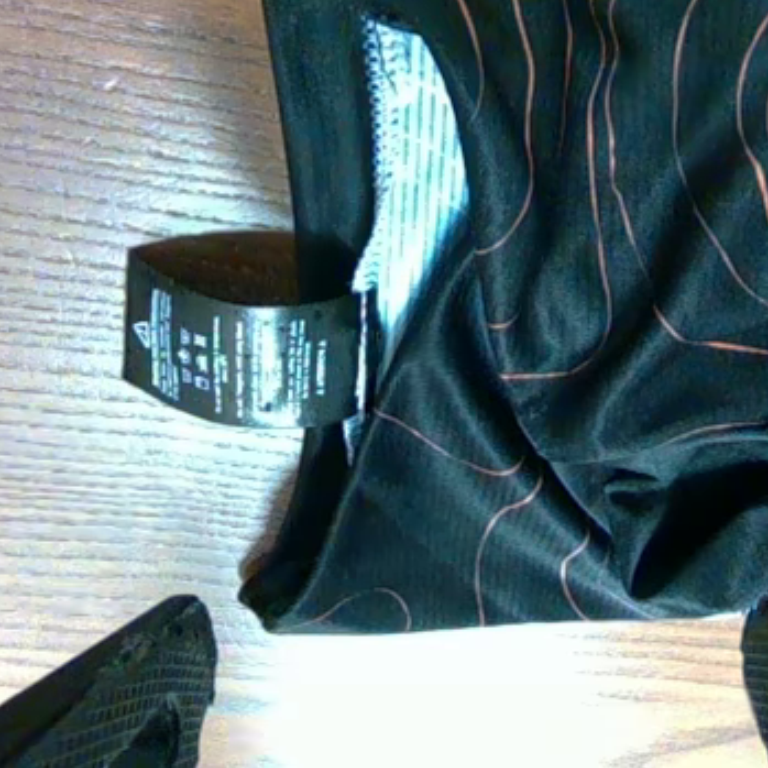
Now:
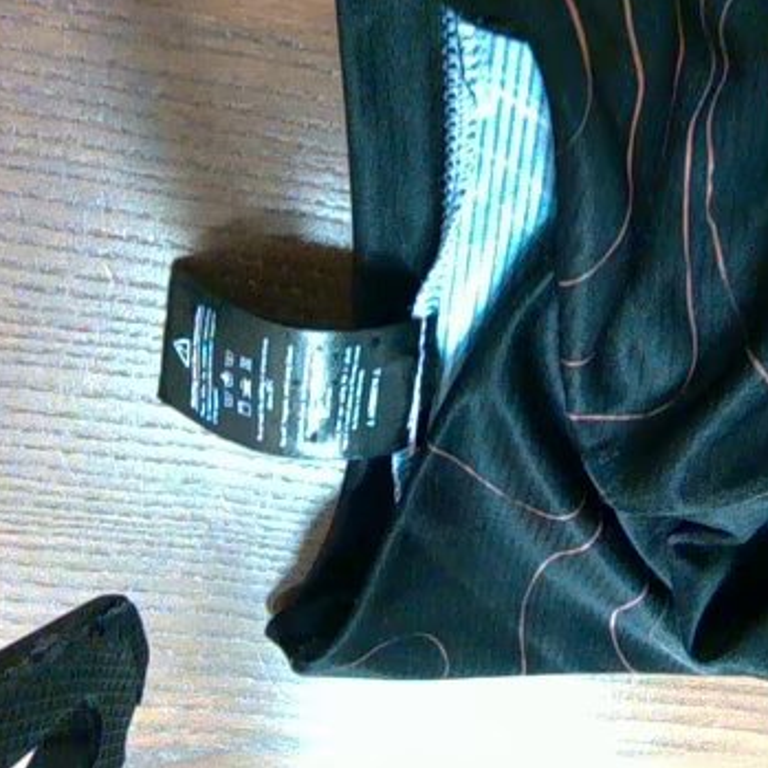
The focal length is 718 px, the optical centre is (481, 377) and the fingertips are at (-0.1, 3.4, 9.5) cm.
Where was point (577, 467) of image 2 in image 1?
[513, 424]
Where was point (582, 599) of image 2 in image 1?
[532, 552]
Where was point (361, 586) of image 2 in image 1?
[322, 546]
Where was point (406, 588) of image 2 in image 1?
[364, 547]
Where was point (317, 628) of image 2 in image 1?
[284, 589]
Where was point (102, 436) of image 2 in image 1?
[67, 410]
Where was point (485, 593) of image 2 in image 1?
[440, 548]
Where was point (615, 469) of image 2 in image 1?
[544, 423]
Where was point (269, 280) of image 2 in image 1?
[221, 260]
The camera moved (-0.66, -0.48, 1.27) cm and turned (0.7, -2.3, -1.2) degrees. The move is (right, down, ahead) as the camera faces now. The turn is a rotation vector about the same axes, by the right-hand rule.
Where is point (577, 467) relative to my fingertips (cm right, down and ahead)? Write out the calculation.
Same point in image 1: (513, 424)
Lens distortion: small
Corrected for the turn = (513, 424) rotated by (-0.7, 2.3, 1.2) degrees = (541, 434)
Shift in x = 541 − 577 = -36 px
Pixels from centre = 541 − 481 = 60 px
Depth = (focal length × move right − pixels from centre × move ahead) ÷ shift = (718 × (-0.66) − 60 × 1.27) ÷ (-36) = (-473.88 − 76.2) ÷ (-36) = -550.08 ÷ (-36) = 15.3 cm
Right of the camera = (x − centre x) × depth ÷ focal length = (577 − 481) × 15.3 ÷ 718 = 2.0 cm
Down from the camera = (y − centre y) × depth ÷ focal length = (467 − 377) × 15.3 ÷ 718 = 1.9 cm
From the fingertips = (right, down, depth) − fingertips = (2.0, 1.9, 15.3) − (-0.1, 3.4, 9.5) = (2.1, -1.5, 5.8) cm
Is that point where the fingertips would close? no
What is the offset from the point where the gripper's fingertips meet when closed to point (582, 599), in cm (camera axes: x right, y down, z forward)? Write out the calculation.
Same point in image 1: (532, 552)
Lens distortion: small
Corrected for the turn = (532, 552) rotated by (-0.7, 2.3, 1.2) degrees = (557, 563)
Shift in y = 563 − 599 = -36 px
Pixels from centre = 563 − 377 = 186 px
Depth = (focal length × move down − pixels from centre × move ahead) ÷ shift = (718 × (-0.48) − 186 × 1.27) ÷ (-36) = (-344.64 − 236.22) ÷ (-36) = -580.86 ÷ (-36) = 16.1 cm
Right of the camera = (x − centre x) × depth ÷ focal length = (582 − 481) × 16.1 ÷ 718 = 2.3 cm
Down from the camera = (y − centre y) × depth ÷ focal length = (599 − 377) × 16.1 ÷ 718 = 5.0 cm
From the fingertips = (right, down, depth) − fingertips = (2.3, 5.0, 16.1) − (-0.1, 3.4, 9.5) = (2.4, 1.6, 6.6) cm
Is that point where the fingertips would close? no
